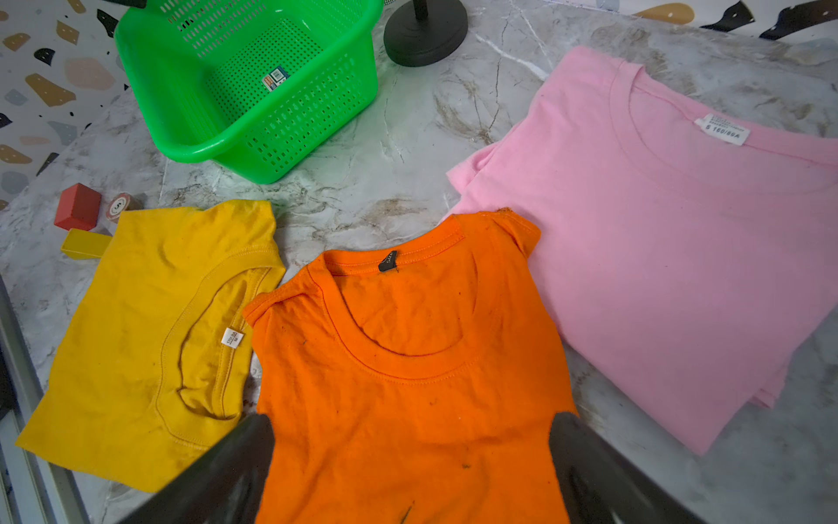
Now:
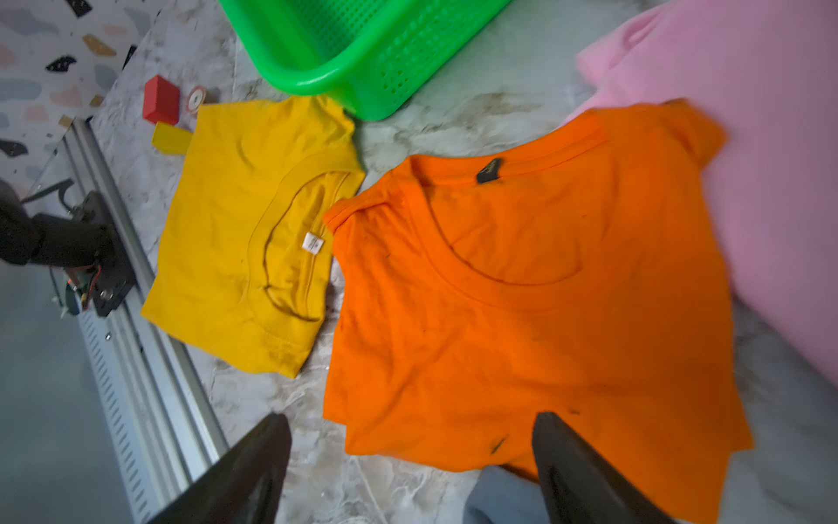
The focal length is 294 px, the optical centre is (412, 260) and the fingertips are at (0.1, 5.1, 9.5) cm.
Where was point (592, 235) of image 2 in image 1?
[466, 308]
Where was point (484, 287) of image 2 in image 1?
[390, 361]
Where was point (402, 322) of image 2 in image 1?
[317, 406]
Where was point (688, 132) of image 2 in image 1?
[513, 231]
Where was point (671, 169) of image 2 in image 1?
[505, 256]
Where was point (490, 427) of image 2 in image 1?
[399, 498]
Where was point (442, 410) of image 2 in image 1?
[356, 490]
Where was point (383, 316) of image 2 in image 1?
[299, 403]
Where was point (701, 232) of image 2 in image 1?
[533, 301]
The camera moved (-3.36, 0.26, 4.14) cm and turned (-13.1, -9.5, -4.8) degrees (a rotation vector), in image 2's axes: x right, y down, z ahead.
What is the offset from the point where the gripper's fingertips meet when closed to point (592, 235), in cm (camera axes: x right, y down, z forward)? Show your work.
In image 1: (466, 308)
Lens distortion: small
Without the rotation = (466, 308) rotated by (13.1, 9.5, 4.8) degrees = (516, 247)
Shift in x = 516 - 592 = -76 px
Pixels from centre = 516 - 412 = 104 px
Depth = (focal length * move right - pixels from centre * move ahead) / shift = (294 * (-3.36) - 104 * 4.14) / (-76) = (-987.84 - 430.56) / (-76) = -1418.4 / (-76) = 18.7 cm
Right of the camera = (x - centre x) * depth / focal length = (592 - 412) * 18.7 / 294 = 11.4 cm
Down from the camera = (y - centre y) * depth / focal length = (235 - 260) * 18.7 / 294 = -1.6 cm
Offset = (right, down, depth) - fingertips = (11.4, -1.6, 18.7) - (0.1, 5.1, 9.5) = (11.3, -6.7, 9.2) cm
Between the fingers? no
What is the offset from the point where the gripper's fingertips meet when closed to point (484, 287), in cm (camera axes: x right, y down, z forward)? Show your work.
In image 1: (390, 361)
Lens distortion: small
Without the rotation = (390, 361) rotated by (13.1, 9.5, 4.8) degrees = (434, 290)
Shift in x = 434 - 484 = -50 px
Pixels from centre = 434 - 412 = 22 px
Depth = (focal length * move right - pixels from centre * move ahead) / shift = (294 * (-3.36) - 22 * 4.14) / (-50) = (-987.84 - 91.08) / (-50) = -1078.92 / (-50) = 21.6 cm
Right of the camera = (x - centre x) * depth / focal length = (484 - 412) * 21.6 / 294 = 5.3 cm
Down from the camera = (y - centre y) * depth / focal length = (287 - 260) * 21.6 / 294 = 2.0 cm
Offset = (right, down, depth) - fingertips = (5.3, 2.0, 21.6) - (0.1, 5.1, 9.5) = (5.2, -3.1, 12.1) cm
Between the fingers? no
